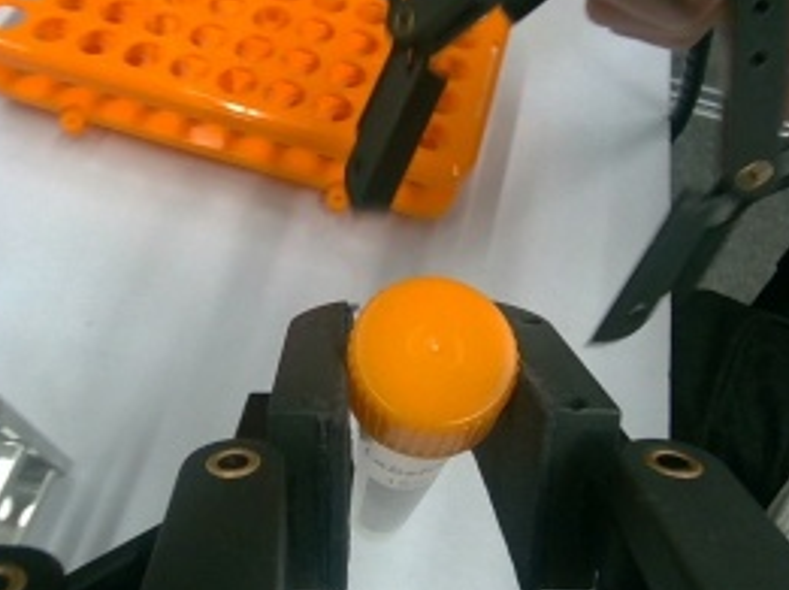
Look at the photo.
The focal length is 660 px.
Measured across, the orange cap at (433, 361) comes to 23 millimetres.
